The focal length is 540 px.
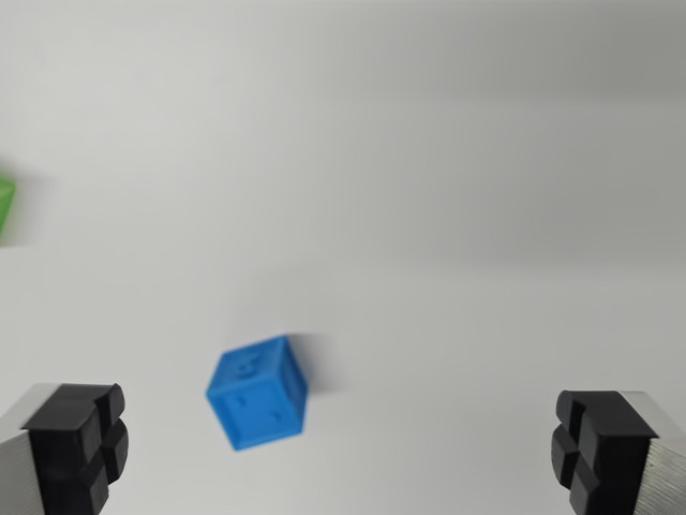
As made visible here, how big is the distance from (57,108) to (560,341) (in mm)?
394

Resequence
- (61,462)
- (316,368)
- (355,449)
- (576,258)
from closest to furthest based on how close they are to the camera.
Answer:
(61,462), (576,258), (316,368), (355,449)

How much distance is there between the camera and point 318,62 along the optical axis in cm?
34.5

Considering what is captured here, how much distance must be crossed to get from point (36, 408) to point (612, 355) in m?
0.424

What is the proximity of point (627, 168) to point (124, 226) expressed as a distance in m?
0.350

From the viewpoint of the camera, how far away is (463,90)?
1.154ft

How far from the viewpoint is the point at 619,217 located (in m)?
0.384

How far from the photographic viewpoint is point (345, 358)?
42.9 cm

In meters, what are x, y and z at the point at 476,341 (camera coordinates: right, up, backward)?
(0.097, -0.064, -0.423)

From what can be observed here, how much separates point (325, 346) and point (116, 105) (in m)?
0.224

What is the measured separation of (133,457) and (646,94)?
479 millimetres

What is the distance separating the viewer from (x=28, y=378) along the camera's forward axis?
0.435 metres

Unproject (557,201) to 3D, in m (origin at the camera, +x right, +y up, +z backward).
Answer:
(0.144, 0.040, -0.380)

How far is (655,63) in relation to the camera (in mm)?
346

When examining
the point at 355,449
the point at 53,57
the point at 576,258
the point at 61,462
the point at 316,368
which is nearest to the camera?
the point at 61,462

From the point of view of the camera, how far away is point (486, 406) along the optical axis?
44.5 centimetres

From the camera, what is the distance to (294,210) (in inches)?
15.06

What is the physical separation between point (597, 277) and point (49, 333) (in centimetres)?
41.5

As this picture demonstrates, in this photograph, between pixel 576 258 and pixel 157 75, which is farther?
pixel 576 258

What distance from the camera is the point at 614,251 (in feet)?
1.292

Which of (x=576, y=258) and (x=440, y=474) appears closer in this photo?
(x=576, y=258)

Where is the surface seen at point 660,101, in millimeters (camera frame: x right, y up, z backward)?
(201, 102, -355)

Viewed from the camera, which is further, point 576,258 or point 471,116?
point 576,258
